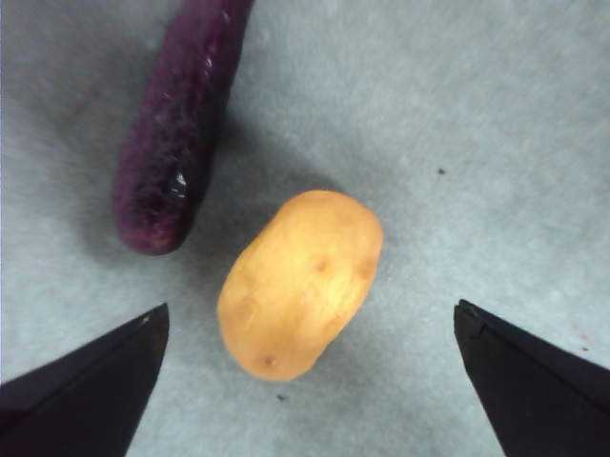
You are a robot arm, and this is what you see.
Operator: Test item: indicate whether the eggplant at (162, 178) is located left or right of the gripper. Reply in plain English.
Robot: In this image, the eggplant at (162, 178) sits on the gripper's left.
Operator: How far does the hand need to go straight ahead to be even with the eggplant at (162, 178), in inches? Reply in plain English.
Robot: Moving straight along its axis, the tool tip reaches the level of the eggplant at (162, 178) after 3.3in.
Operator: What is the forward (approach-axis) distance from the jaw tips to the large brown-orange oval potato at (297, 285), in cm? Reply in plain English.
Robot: Along where the gripper points, the separation between its tips and the large brown-orange oval potato at (297, 285) is 4.7cm.
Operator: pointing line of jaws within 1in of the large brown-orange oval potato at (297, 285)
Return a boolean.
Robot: True
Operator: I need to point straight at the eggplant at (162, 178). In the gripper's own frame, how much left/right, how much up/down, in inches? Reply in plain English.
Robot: To line the gripper up with the eggplant at (162, 178) in its own frame, it should move 2.8in left and 0.9in up.
